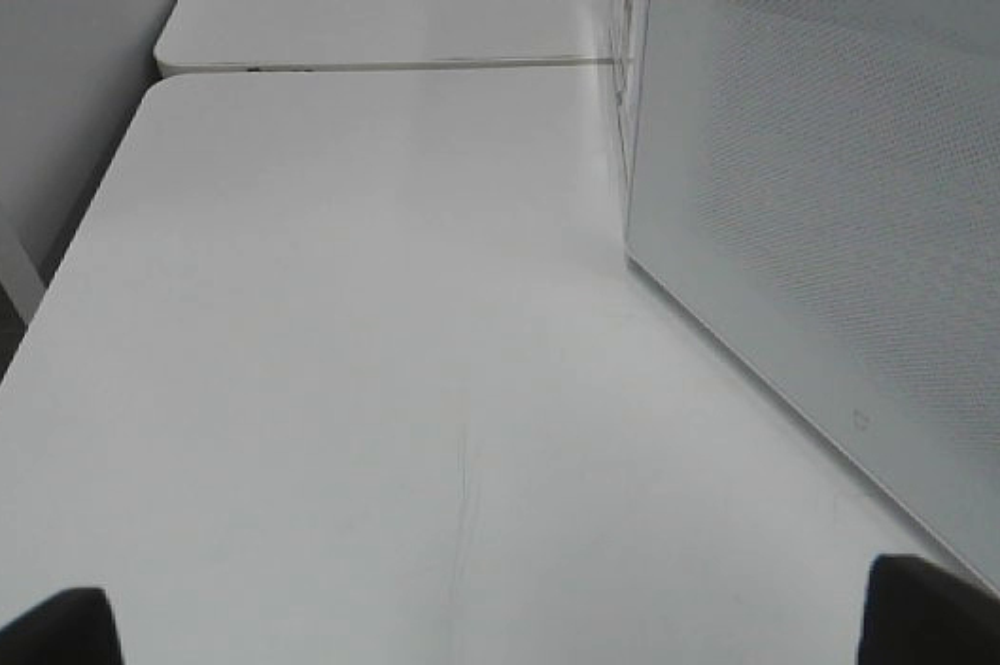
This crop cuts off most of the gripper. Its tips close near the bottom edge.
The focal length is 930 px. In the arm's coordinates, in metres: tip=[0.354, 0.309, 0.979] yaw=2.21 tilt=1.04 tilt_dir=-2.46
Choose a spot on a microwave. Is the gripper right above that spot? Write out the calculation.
Microwave: pixel (879, 246)
Where the gripper would land: below the image
Gap right in the image ≈ 0.143 m
Gap up in the image ≈ 0.230 m
Image right, in the arm's axes = (cos(yaw), sin(yaw)) = (cos(2.21), sin(2.21)) = (-0.597, 0.803)
Image up, in the arm's axes = (-sin(yaw), cos(yaw)) = (-0.803, -0.597)
Move = gap right × image right + gap up × image up = 0.143 × (-0.597, 0.803) + 0.230 × (-0.803, -0.597) = (-0.270, -0.022) m
Goal = tip + move = (0.354, 0.309) + (-0.270, -0.022) = (0.084, 0.287) m
Length of the move = √((-0.270)² + (-0.022)²) = 0.271 m
Lined up (within 0.02 m)? 0.271 ≥ 0.02, so no
